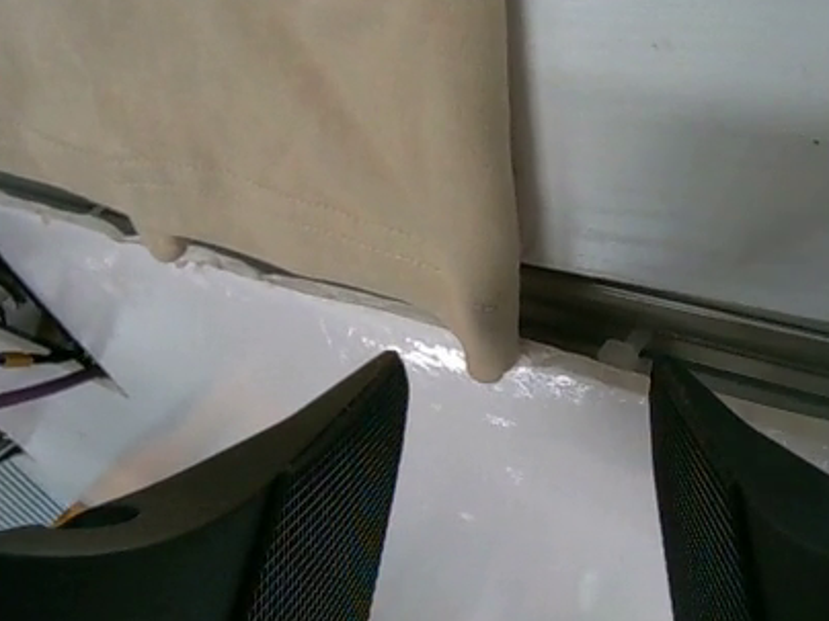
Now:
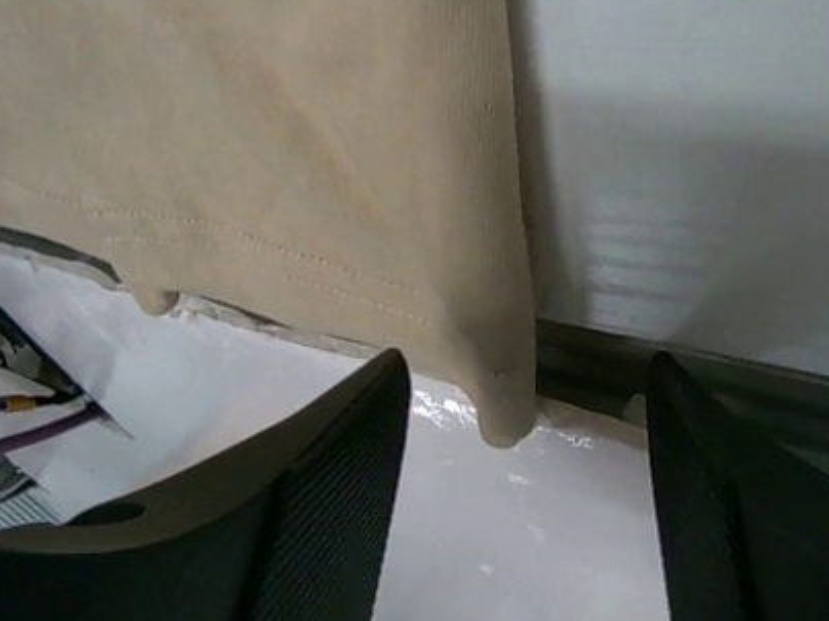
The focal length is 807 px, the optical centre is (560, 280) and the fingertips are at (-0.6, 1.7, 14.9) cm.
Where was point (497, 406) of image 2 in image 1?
[483, 341]
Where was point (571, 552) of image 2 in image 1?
[549, 495]
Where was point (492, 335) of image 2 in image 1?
[480, 274]
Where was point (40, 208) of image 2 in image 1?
[59, 157]
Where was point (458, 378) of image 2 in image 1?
[448, 319]
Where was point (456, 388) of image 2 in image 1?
[446, 331]
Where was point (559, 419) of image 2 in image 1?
[540, 359]
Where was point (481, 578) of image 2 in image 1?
[461, 527]
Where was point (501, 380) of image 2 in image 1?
[487, 313]
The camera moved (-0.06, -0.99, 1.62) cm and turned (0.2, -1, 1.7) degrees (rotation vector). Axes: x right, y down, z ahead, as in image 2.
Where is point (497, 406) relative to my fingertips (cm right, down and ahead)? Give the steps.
Match in image 1: (483, 341)
Lens distortion: small
Corrected for the turn = (483, 341) rotated by (-0.2, 1, -1.7) degrees = (499, 346)
Shift in y = 346 - 406 = -60 px
Pixels from centre = 346 - 280 = 66 px
Depth = (focal length * move down - pixels from centre * move ahead) / shift = (807 * (-0.99) - 66 * 1.62) / (-60) = (-798.93 - 106.92) / (-60) = -905.85 / (-60) = 15.1 cm
Right of the camera = (x - centre x) * depth / focal length = (497 - 560) * 15.1 / 807 = -1.2 cm
Down from the camera = (y - centre y) * depth / focal length = (406 - 280) * 15.1 / 807 = 2.4 cm
Offset = (right, down, depth) - fingertips = (-1.2, 2.4, 15.1) - (-0.6, 1.7, 14.9) = (-0.6, 0.7, 0.2) cm
If I closed now, would that point be between the fingertips? yes
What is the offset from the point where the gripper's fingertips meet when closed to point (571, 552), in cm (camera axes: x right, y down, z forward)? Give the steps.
Match in image 1: (549, 495)
Lens distortion: small
Corrected for the turn = (549, 495) rotated by (-0.2, 1, -1.7) degrees = (570, 498)
Shift in y = 498 - 552 = -54 px
Pixels from centre = 498 - 280 = 218 px
Depth = (focal length * move down - pixels from centre * move ahead) / shift = (807 * (-0.99) - 218 * 1.62) / (-54) = (-798.93 - 353.16) / (-54) = -1152.09 / (-54) = 21.3 cm
Right of the camera = (x - centre x) * depth / focal length = (571 - 560) * 21.3 / 807 = 0.3 cm
Down from the camera = (y - centre y) * depth / focal length = (552 - 280) * 21.3 / 807 = 7.2 cm
Offset = (right, down, depth) - fingertips = (0.3, 7.2, 21.3) - (-0.6, 1.7, 14.9) = (0.9, 5.5, 6.4) cm
If I closed now, would that point be between the fingertips? no
